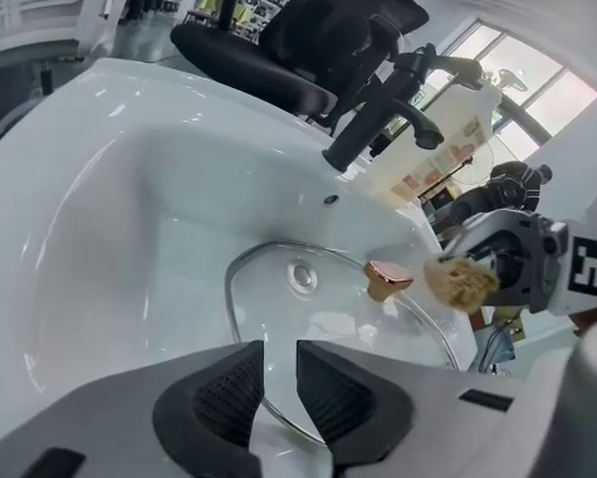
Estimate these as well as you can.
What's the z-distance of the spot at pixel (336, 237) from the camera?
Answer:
About 12.6in.
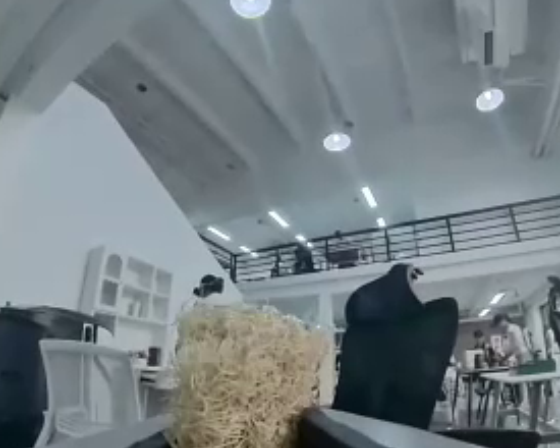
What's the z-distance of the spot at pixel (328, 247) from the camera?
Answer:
About 255.2in.
